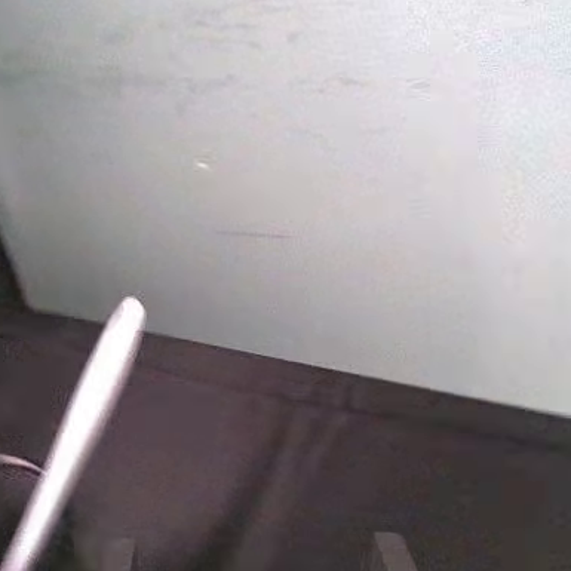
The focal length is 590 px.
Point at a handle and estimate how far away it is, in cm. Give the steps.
Position in the image: (100, 386)
Opposite edges: (49, 457), (81, 472)
Size in the image = sqrt((81 - 49)^2 + (472 - 457)^2) = 35 px
Actual size: about 1.2 cm
Distance from the camera = focal length * actual size / size in the image = 590 * 1.2 / 35 = 20.2 cm
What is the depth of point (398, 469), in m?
0.346
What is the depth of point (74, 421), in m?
0.185
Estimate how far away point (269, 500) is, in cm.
34.7
